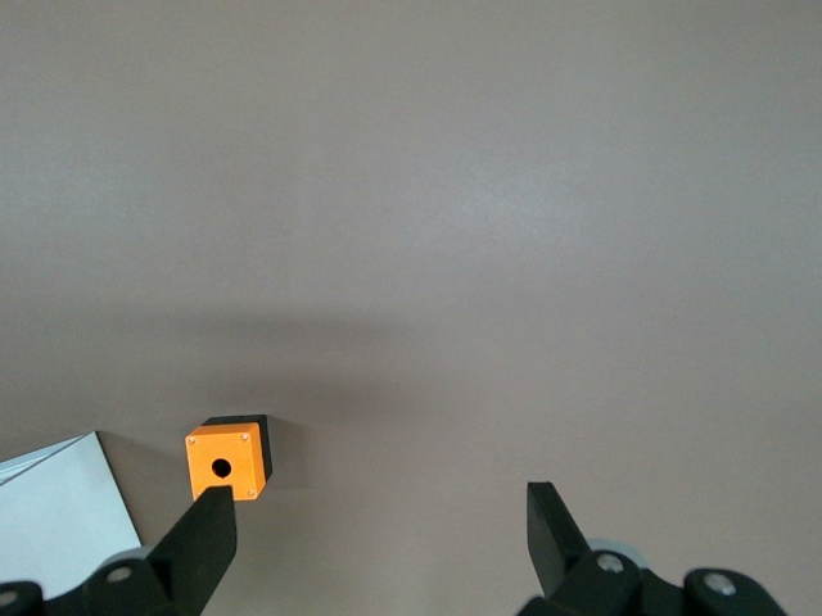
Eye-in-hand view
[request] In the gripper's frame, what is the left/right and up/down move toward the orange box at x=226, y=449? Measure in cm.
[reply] Left by 19.1 centimeters, down by 13.6 centimeters.
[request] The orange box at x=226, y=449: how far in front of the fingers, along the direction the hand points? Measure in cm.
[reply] Approx. 36.6 centimeters.
